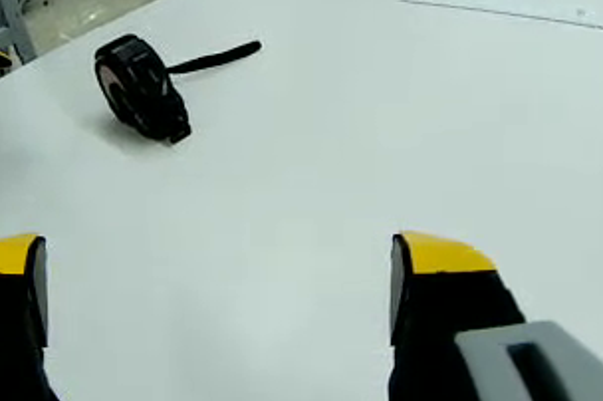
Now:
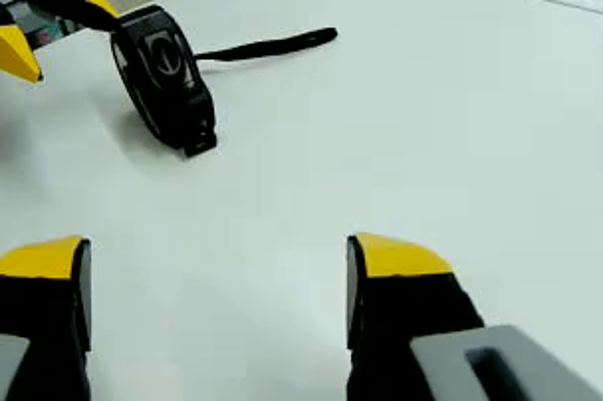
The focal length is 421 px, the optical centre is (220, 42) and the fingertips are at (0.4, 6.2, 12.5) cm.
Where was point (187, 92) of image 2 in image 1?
[164, 98]
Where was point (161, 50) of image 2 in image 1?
[147, 67]
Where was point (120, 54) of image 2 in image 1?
[109, 74]
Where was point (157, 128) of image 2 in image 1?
[149, 130]
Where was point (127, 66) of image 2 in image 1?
[117, 83]
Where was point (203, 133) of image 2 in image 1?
[182, 133]
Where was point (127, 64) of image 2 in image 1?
[118, 81]
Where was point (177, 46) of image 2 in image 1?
[156, 63]
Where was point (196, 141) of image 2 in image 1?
[178, 134]
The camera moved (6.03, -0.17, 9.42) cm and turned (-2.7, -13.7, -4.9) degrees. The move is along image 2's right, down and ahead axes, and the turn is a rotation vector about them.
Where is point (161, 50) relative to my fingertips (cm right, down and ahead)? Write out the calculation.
Match in image 1: (147, 67)
Lens distortion: small
Corrected for the turn = (147, 67) rotated by (2.7, 13.7, 4.9) degrees = (247, 45)
Parallax in x = 247 - 161 = 86 px
Pixels from centre = 247 - 220 = 27 px
Depth = (focal length * move right - pixels from centre * move ahead) / parallax = (421 * 6.03 - 27 * 9.42) / 86 = (2538.63 - 254.34) / 86 = 2284.29 / 86 = 26.6 cm
Right of the camera = (x - centre x) * depth / focal length = (161 - 220) * 26.6 / 421 = -3.7 cm
Down from the camera = (y - centre y) * depth / focal length = (50 - 42) * 26.6 / 421 = 0.5 cm
Offset = (right, down, depth) - fingertips = (-3.7, 0.5, 26.6) - (0.4, 6.2, 12.5) = (-4.1, -5.7, 14.1) cm
Would the fingertips close on that exact spot? no
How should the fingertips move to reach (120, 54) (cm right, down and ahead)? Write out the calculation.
Match in image 1: (109, 74)
Lens distortion: small
Corrected for the turn = (109, 74) rotated by (2.7, 13.7, 4.9) degrees = (211, 48)
Parallax in x = 211 - 120 = 91 px
Pixels from centre = 211 - 220 = -9 px
Depth = (focal length * move right - pixels from centre * move ahead) / parallax = (421 * 6.03 - (-9) * 9.42) / 91 = (2538.63 - (-84.78)) / 91 = 2623.41 / 91 = 28.8 cm
Right of the camera ≈ -7.0 cm
Down from the camera ≈ 0.8 cm
Offset = (right, down, depth) - fingertips = (-7.0, 0.8, 28.8) - (0.4, 6.2, 12.5) = (-7.4, -5.4, 16.3) cm
Would the fingertips close on that exact spot? no
